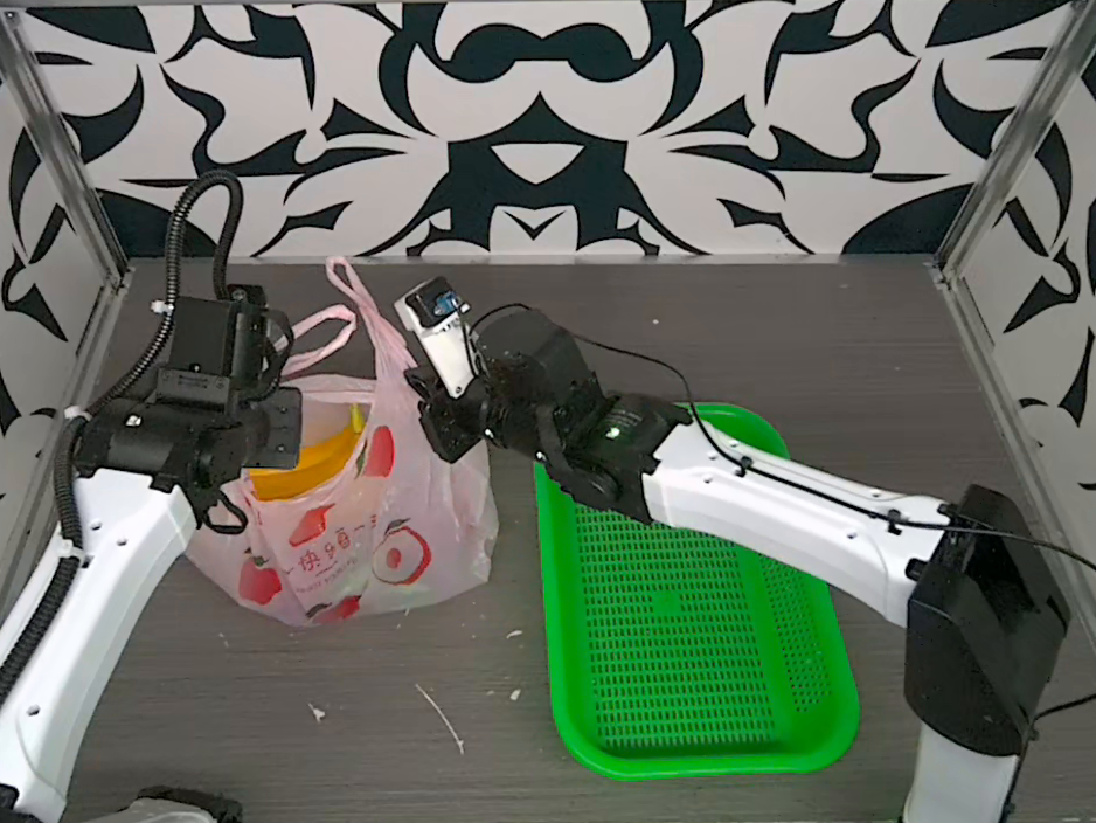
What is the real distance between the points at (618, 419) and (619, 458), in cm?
3.9
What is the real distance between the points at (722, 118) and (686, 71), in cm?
8.7
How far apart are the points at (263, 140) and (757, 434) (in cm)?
71.0
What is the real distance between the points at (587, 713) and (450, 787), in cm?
14.4
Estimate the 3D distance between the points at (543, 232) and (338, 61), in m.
0.37
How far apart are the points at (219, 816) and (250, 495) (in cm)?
24.7
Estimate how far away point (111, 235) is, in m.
1.25
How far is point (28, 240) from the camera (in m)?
1.10
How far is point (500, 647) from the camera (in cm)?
89.7
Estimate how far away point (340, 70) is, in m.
1.06
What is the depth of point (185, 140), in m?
1.14
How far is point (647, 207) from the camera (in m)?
1.23
